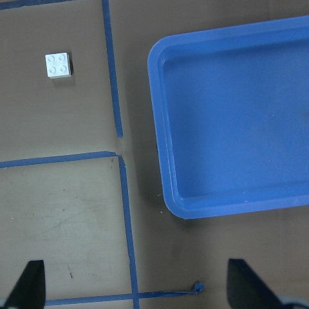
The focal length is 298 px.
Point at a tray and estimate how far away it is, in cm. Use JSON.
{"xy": [240, 122], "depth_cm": 45.5}
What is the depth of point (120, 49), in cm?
45.3
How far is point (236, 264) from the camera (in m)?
0.136
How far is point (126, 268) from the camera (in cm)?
48.8
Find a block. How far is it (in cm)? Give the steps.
Location: (59, 65)
Opposite edges: (57, 52), (60, 78)
Size in pixels = √((60 - 57)² + (78 - 52)²) = 26 px
Actual size ≈ 3.7 cm
Depth = focal length × actual size / size in pixels = 298 × 3.7 / 26 = 42.4 cm
